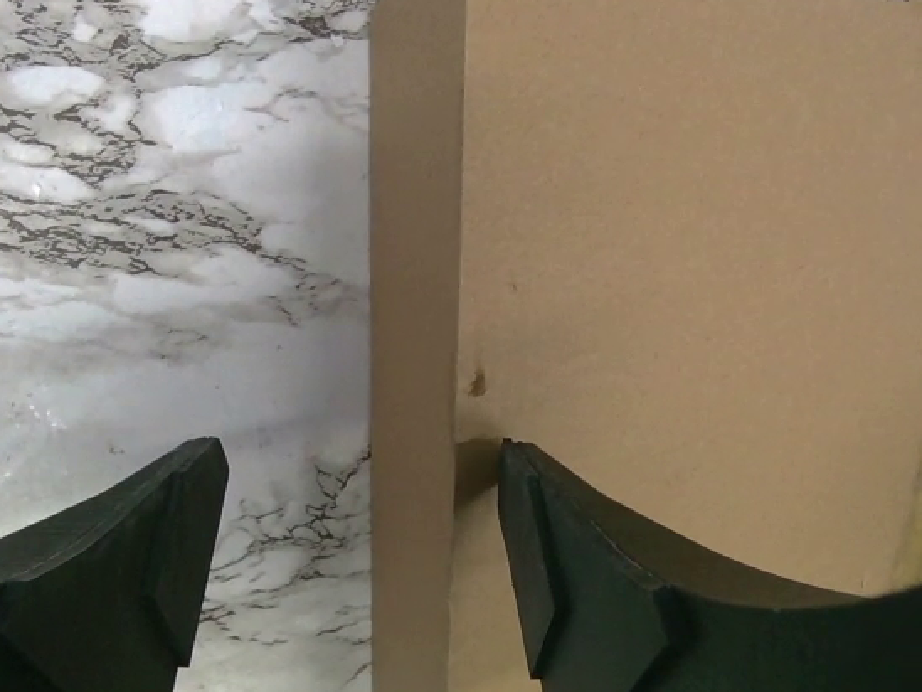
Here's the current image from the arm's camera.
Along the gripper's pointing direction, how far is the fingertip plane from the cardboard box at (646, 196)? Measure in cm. Approximately 4.7 cm.
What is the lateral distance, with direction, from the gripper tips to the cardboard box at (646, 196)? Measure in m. Maybe 0.066 m to the right.
